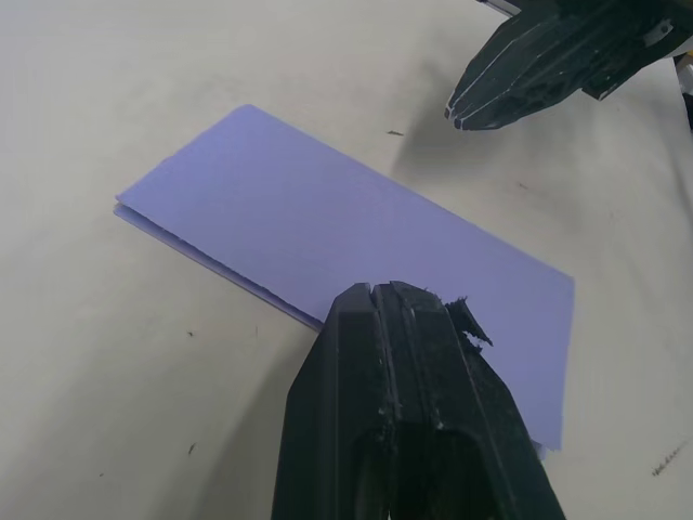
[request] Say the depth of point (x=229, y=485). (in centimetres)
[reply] about 8.2 cm
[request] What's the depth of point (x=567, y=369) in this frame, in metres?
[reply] about 0.115 m
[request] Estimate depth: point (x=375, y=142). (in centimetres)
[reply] about 15.7 cm
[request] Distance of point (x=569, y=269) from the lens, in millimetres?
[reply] about 144 mm
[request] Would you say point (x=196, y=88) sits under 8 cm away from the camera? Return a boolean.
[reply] false
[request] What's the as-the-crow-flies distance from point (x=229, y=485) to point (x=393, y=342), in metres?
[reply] about 0.046 m
